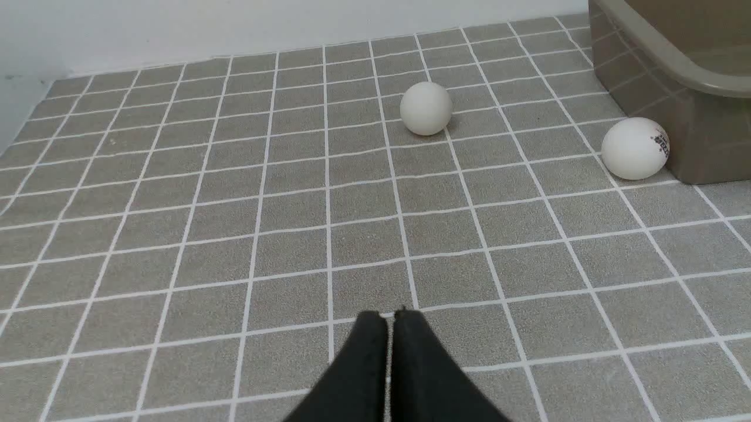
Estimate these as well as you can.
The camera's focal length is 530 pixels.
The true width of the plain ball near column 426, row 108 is 1.6 in.
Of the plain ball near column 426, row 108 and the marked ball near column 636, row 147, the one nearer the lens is the marked ball.
